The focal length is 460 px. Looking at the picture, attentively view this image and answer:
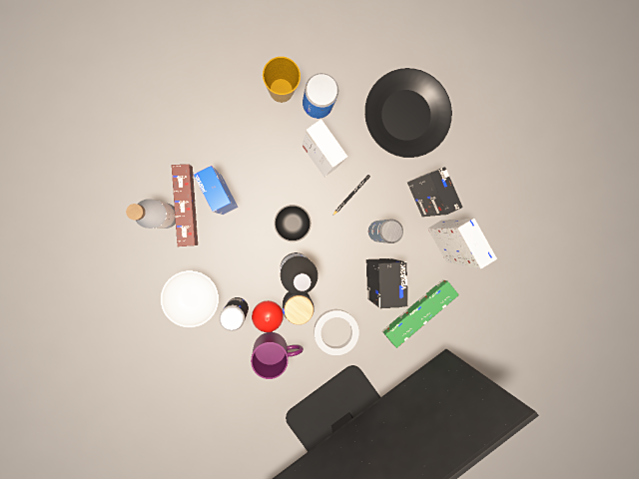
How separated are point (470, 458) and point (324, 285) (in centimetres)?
51.8

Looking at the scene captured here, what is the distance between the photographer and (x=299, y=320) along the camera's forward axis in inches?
39.14

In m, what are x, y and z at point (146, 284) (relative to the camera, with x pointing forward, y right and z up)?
(1.069, -0.406, -0.106)

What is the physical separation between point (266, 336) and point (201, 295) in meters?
0.183

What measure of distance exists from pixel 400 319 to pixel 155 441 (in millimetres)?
650

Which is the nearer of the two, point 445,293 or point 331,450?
point 331,450

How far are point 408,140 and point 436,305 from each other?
1.337ft

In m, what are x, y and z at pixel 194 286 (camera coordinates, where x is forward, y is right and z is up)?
(1.075, -0.295, -0.112)

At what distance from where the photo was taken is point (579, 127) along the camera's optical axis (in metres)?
1.158

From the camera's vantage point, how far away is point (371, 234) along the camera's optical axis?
106.8 centimetres

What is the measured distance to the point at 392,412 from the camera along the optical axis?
955mm

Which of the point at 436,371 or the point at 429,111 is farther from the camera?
the point at 429,111

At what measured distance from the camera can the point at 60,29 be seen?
3.415ft

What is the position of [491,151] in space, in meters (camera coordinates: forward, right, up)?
(1.138, 0.430, 0.221)

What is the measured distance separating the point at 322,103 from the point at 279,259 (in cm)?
37.6

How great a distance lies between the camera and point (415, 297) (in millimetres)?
1128

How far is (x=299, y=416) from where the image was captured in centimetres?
109.8

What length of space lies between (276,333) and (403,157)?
52.2cm

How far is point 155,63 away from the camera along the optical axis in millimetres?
1061

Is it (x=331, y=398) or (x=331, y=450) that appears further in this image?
(x=331, y=398)

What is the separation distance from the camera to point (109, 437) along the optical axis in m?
1.069
